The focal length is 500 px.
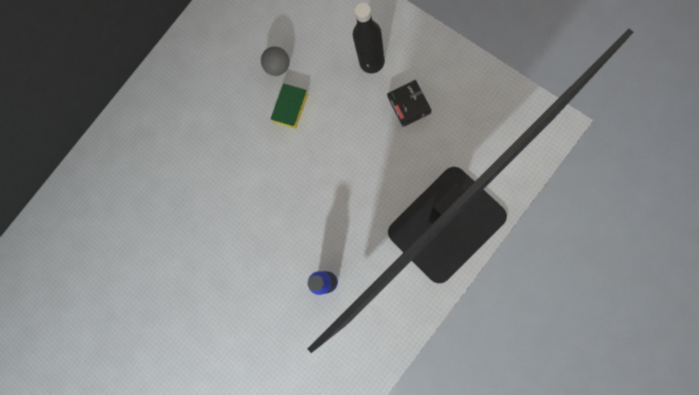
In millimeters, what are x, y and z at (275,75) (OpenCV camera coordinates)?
(-171, -284, 1160)

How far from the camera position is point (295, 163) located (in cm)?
115.4

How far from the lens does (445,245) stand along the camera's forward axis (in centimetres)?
107.5

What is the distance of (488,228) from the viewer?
1.070 m

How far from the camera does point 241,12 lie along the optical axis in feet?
4.032

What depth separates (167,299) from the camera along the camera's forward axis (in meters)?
1.142

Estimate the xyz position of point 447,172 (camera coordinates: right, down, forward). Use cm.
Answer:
(21.4, -5.5, 109.8)

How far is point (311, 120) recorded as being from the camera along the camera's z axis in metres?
1.165

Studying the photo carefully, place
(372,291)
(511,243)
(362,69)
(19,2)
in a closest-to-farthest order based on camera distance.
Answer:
(372,291) < (19,2) < (362,69) < (511,243)

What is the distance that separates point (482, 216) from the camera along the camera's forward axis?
1075mm

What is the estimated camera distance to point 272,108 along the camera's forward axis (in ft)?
3.876

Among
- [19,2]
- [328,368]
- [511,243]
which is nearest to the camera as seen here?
[19,2]

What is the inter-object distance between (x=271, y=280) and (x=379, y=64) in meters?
0.543

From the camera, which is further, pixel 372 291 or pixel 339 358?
pixel 339 358

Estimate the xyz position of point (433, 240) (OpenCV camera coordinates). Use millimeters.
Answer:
(182, 93, 1080)

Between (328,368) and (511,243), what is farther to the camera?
(511,243)

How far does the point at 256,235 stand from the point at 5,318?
0.635m

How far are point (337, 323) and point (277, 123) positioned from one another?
64.8 centimetres

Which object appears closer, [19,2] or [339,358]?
[19,2]

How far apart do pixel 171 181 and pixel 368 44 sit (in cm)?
56.1

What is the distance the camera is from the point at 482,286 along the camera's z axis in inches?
67.53

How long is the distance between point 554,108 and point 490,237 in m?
0.474

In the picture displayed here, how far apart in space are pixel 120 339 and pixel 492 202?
0.889 metres
